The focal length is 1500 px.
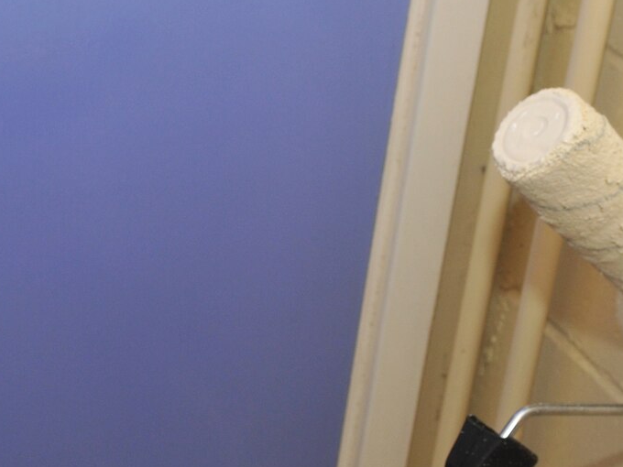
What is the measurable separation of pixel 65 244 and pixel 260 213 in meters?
0.18

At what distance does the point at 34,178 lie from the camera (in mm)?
1267

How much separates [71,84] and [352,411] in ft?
1.53

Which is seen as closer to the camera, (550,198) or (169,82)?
(550,198)

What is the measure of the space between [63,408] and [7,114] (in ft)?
0.98

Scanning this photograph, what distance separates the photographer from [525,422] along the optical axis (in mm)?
1460

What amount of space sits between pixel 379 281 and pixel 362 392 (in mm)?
122

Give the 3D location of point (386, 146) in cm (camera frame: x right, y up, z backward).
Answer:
(7, 8, -140)

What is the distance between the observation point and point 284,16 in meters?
1.30

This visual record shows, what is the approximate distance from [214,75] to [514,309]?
377 mm

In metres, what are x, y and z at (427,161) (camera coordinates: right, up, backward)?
(0.10, 0.06, -1.39)

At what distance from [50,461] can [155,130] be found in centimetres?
34

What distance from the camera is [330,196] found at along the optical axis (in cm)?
139

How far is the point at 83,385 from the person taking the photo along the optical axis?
54.1 inches

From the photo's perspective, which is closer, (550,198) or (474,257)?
(550,198)

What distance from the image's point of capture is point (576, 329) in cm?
136

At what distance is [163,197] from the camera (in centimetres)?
132

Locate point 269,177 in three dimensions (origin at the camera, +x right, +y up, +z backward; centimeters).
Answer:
(-4, 5, -136)

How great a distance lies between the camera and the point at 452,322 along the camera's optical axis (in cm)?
149

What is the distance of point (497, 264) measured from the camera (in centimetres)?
144
